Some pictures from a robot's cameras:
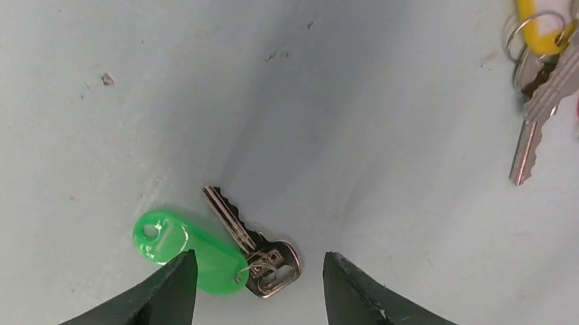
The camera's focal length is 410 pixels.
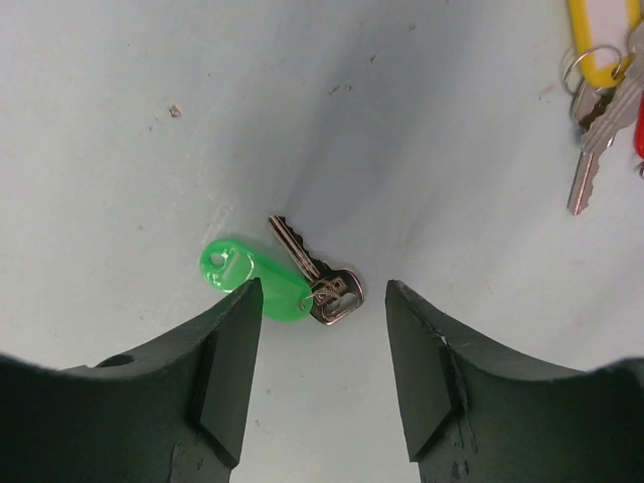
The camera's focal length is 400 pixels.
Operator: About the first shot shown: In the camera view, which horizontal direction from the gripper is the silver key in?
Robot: right
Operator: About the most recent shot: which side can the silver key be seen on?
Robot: right
